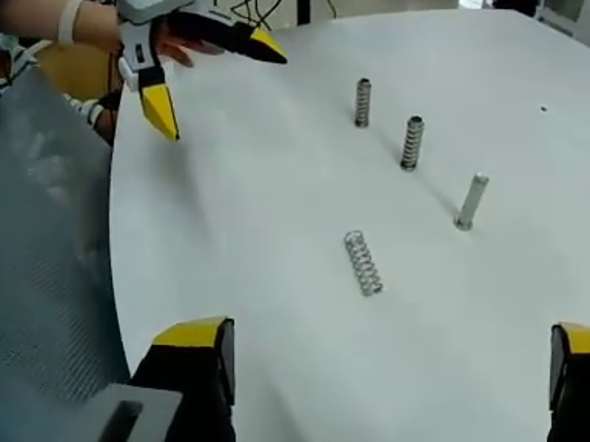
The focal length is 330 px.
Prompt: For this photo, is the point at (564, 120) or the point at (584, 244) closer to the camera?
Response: The point at (584, 244).

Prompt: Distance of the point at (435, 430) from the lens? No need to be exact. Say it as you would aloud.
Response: One hundred sixty-two millimetres.

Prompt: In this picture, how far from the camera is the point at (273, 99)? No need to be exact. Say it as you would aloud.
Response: Four hundred seventeen millimetres.

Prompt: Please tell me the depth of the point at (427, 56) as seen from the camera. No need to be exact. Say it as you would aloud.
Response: Four hundred eighty-three millimetres.

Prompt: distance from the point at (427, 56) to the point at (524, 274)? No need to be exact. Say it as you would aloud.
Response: Four hundred thirty-three millimetres.

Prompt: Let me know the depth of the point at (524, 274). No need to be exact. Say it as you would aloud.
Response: Two hundred fifteen millimetres.

